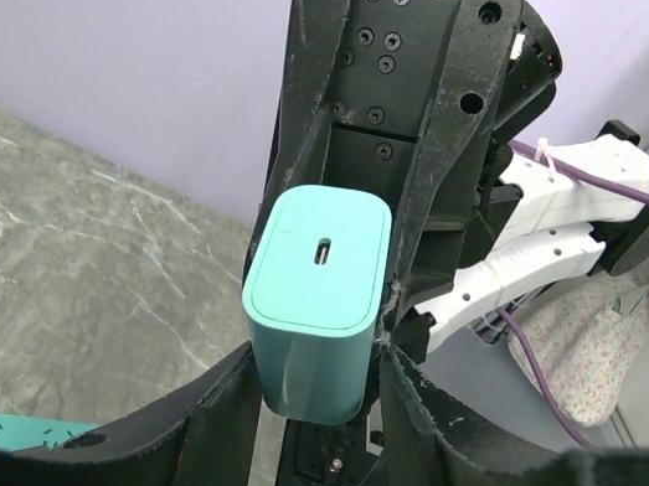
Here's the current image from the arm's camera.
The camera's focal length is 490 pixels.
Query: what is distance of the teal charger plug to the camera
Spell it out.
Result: Ninety-five millimetres
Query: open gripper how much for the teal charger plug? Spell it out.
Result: Twenty-seven millimetres
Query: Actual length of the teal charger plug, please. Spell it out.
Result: Fifty-nine millimetres
